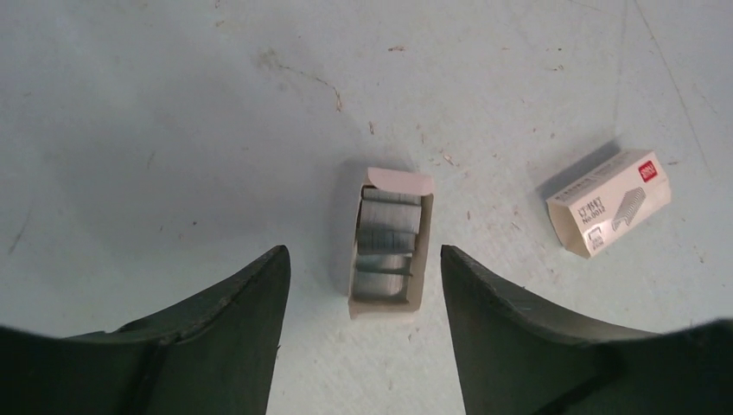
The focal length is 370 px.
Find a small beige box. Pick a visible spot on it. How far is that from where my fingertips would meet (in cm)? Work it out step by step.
Where the fingertips would meet: pixel (364, 253), depth ≈ 14.9 cm
Small beige box: pixel (621, 192), depth ≈ 17.5 cm
Ahead = object depth - fingertip depth = 17.5 - 14.9 = 2.6 cm
Right of the fingertips ≈ 12.2 cm
Down from the fingertips ≈ -2.6 cm
Total distance = √(ahead² + right² + down²) = √(2.6² + 12.2² + (-2.6)²) = 12.7 cm
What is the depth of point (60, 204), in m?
0.146
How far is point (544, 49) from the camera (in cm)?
18.0
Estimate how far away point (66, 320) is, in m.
0.150
